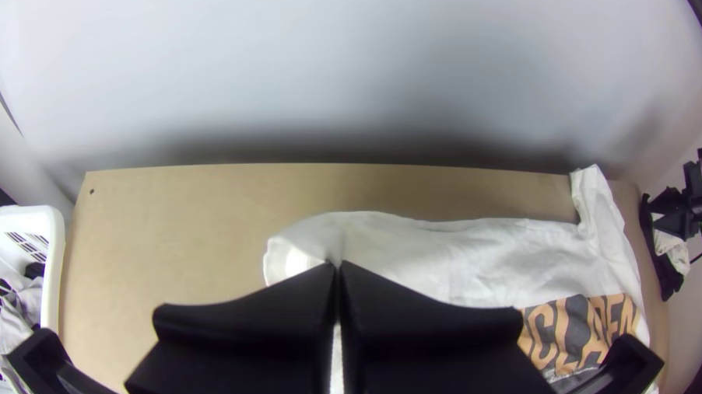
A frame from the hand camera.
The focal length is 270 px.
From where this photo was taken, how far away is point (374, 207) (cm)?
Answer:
The camera is 23.7 centimetres from point (374, 207).
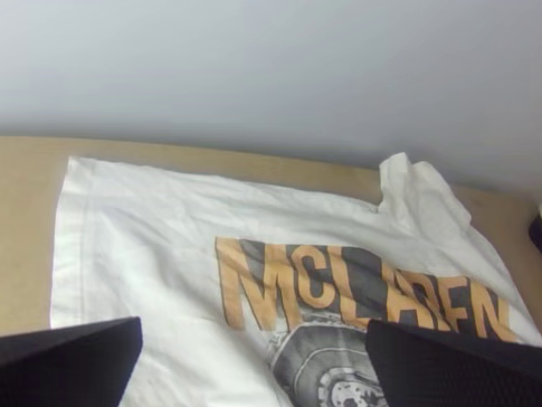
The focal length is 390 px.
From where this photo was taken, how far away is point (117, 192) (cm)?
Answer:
The camera is 38.9 centimetres from point (117, 192).
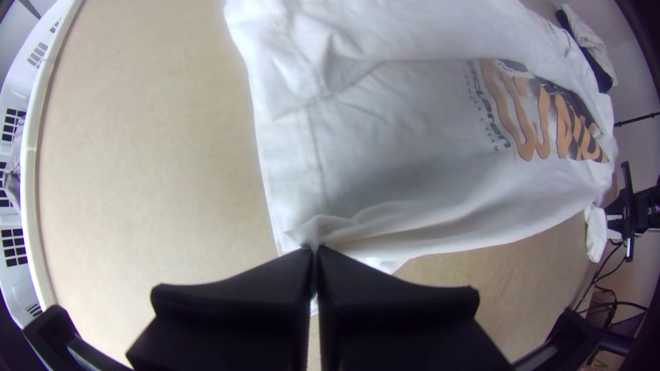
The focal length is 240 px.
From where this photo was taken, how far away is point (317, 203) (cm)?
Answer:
The camera is 12.8 centimetres from point (317, 203).
